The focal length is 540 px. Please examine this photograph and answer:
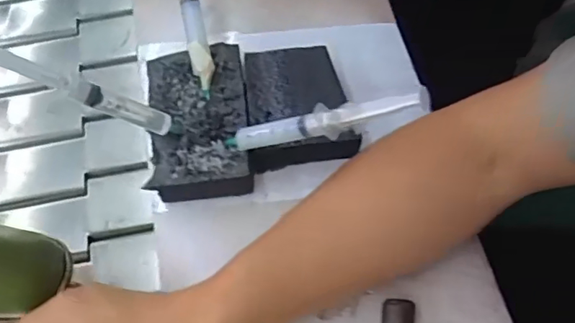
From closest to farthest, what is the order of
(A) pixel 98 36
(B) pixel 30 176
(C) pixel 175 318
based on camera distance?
(C) pixel 175 318, (B) pixel 30 176, (A) pixel 98 36

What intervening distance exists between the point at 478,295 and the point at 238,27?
0.323 m

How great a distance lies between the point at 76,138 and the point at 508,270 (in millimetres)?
534

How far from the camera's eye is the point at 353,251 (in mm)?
370

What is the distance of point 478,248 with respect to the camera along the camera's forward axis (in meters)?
0.413

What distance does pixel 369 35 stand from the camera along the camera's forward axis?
0.510m

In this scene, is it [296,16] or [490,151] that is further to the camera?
[296,16]

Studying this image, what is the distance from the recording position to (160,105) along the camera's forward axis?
1.442 feet

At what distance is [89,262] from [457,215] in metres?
0.315

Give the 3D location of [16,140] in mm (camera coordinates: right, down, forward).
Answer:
(-267, -21, 527)

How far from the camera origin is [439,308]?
15.74 inches

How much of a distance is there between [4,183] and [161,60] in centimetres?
20.0

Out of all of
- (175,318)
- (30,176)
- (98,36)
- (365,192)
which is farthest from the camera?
(98,36)

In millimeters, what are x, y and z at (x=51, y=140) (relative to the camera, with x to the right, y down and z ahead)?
(-231, -21, 525)

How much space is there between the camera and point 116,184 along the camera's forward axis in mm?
505

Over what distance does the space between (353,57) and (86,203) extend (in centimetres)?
28.3

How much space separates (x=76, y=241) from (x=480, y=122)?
13.94 inches

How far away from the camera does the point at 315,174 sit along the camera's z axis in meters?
0.452

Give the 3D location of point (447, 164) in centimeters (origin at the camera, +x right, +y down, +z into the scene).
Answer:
(11.0, 0.2, 36.9)

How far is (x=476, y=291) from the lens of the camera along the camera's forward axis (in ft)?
1.318

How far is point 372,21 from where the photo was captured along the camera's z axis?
524mm

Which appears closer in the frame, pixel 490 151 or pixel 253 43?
pixel 490 151
